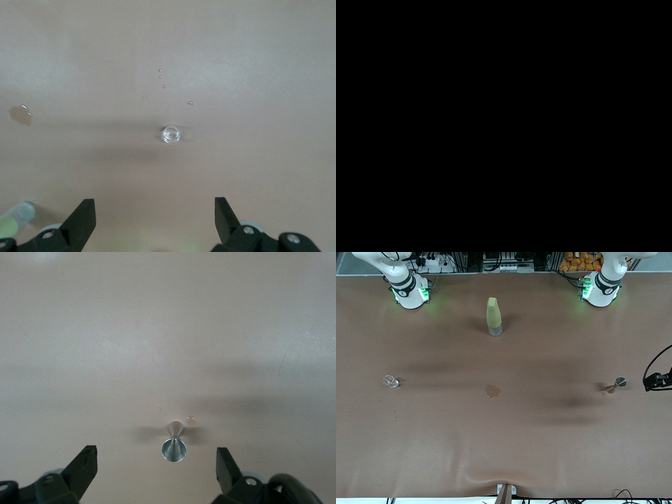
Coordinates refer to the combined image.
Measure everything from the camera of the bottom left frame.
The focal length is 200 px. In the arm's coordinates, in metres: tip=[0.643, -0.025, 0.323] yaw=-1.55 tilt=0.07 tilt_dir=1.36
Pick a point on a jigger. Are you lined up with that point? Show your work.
Jigger: pixel (173, 446)
Spot straight below the gripper: (175, 395)
Gap right in the image ≈ 0.000 m
Gap up in the image ≈ -0.088 m
Image right, in the arm's axes = (cos(yaw), sin(yaw)) = (cos(-1.55), sin(-1.55)) = (0.021, -1.000)
Image up, in the arm's axes = (-sin(yaw), cos(yaw)) = (1.000, 0.021)
Move = gap right * image right + gap up * image up = 0.000 * (0.021, -1.000) + (-0.088) * (1.000, 0.021) = (-0.088, -0.002) m
Target = tip + move = (0.643, -0.025) + (-0.088, -0.002) = (0.555, -0.027) m
Distance to move = sqrt((-0.088)^2 + (-0.002)^2) = 0.088 m
Lined up (within 0.02 m)? 0.088 >= 0.02, so no
